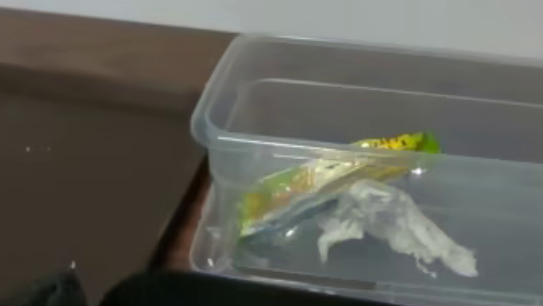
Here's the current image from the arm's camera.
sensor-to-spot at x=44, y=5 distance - 0.645 m.
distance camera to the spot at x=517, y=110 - 0.352 m.
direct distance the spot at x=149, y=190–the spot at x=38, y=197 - 0.069 m.
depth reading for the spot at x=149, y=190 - 0.377 m.
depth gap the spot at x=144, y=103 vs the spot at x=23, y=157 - 0.066 m.
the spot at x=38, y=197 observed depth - 0.369 m.
